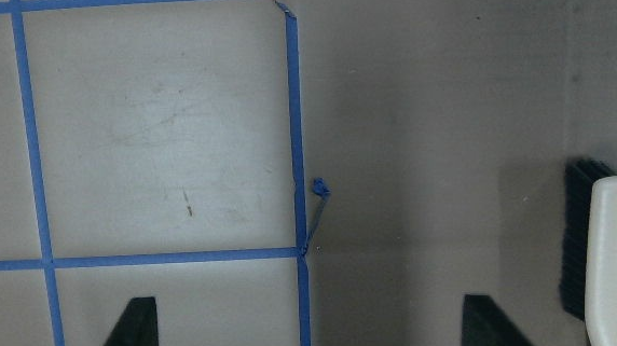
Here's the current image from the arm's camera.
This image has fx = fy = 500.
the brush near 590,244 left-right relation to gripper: right
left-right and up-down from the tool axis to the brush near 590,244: right: 0.241 m and down: 0.064 m
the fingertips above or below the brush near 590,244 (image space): below
